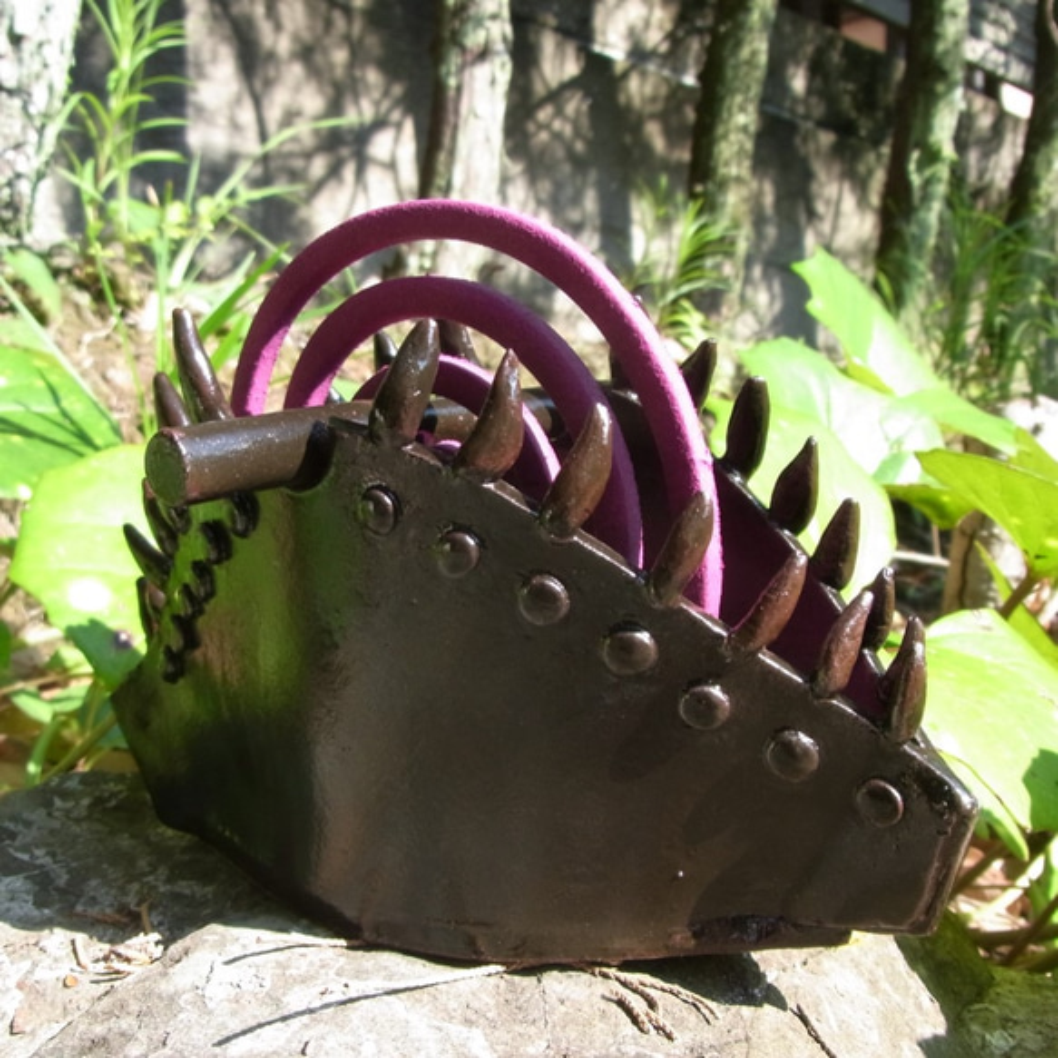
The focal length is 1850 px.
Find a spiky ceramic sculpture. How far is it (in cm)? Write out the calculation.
Location: (518, 637)
Edge pixels: (162, 420), (939, 899)
Apparent size = sqrt((939 - 162)^2 + (899 - 420)^2) = 913 px
Physical size: about 24.0 cm
Depth = focal length * physical size / apparent size = 1850 * 24.0 / 913 = 48.6 cm
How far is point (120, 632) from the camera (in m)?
0.63
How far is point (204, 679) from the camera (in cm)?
53.7
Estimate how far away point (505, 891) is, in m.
0.50
